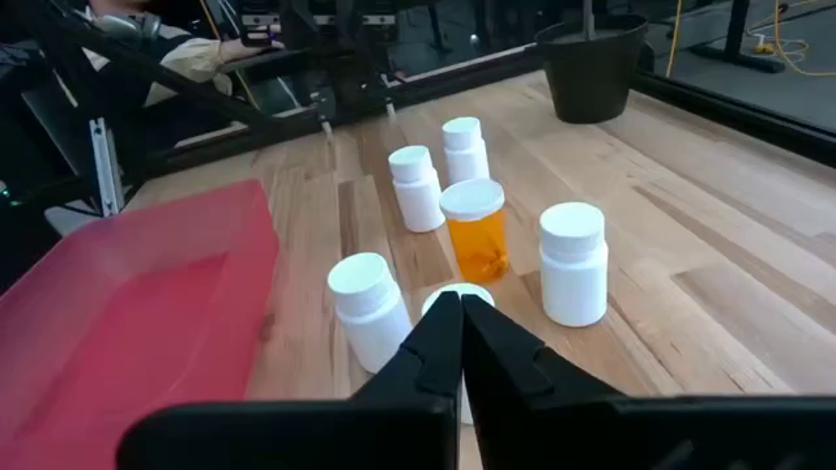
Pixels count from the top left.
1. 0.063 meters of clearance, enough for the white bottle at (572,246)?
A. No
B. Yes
B
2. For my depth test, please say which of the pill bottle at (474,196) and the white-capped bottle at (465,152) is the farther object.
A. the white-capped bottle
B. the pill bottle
A
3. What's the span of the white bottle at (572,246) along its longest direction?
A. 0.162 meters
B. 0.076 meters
B
